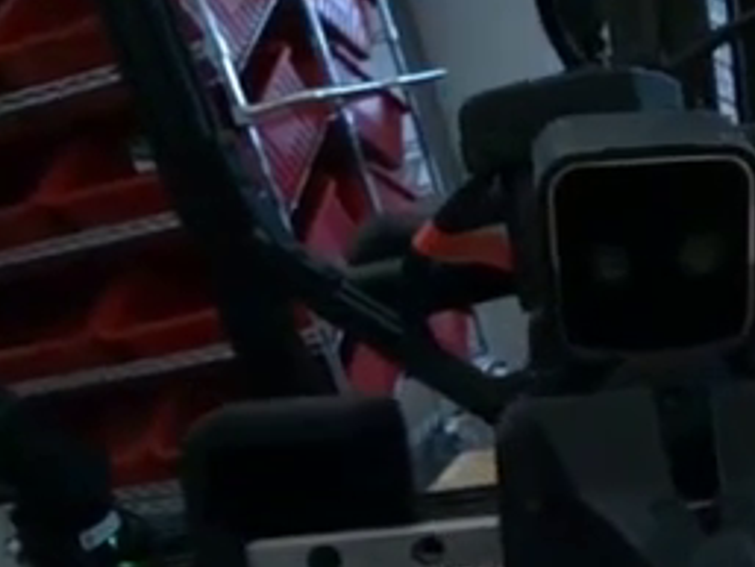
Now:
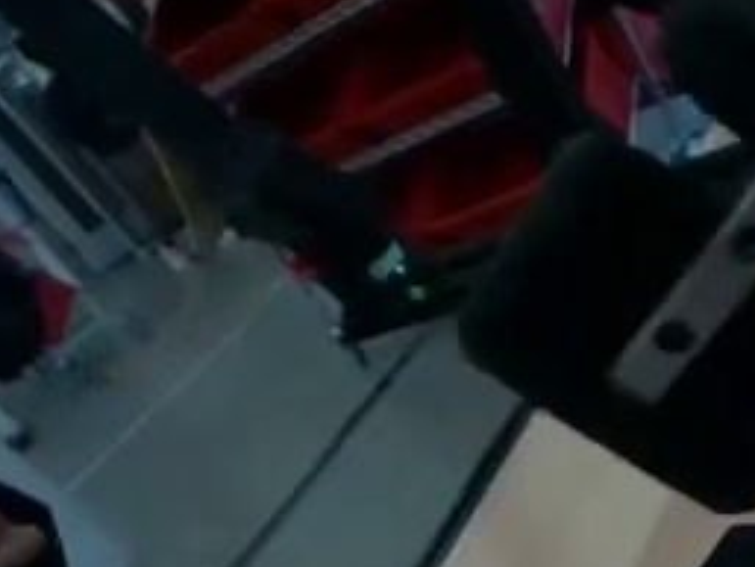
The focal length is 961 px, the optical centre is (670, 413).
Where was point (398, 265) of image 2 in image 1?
[111, 537]
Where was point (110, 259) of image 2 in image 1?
out of view
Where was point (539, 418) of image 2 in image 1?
out of view
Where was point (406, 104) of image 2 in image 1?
[166, 330]
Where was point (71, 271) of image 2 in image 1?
out of view
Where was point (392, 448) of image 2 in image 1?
out of view
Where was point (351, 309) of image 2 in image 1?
out of view
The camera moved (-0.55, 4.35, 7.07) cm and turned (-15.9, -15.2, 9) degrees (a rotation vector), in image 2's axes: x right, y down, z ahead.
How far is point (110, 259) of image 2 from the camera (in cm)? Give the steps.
Match in image 1: out of view, so can't triangulate
Depth by eye ~ 388.3 cm
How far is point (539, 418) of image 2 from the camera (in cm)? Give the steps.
Match in image 1: out of view, so can't triangulate
Depth by eye ~ 52.0 cm
